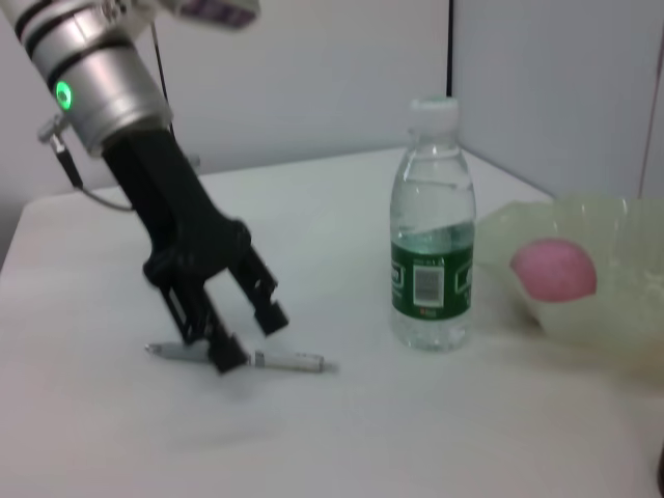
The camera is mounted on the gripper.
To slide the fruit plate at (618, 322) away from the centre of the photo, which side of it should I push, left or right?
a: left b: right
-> a
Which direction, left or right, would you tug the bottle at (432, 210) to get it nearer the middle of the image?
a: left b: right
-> a
